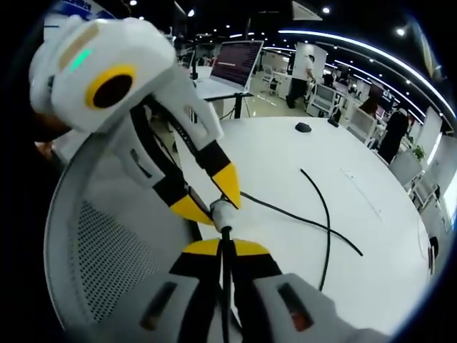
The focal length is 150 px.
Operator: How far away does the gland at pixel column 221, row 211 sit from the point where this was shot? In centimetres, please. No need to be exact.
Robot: 12 centimetres
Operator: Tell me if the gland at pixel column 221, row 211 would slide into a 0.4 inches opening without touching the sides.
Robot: nope
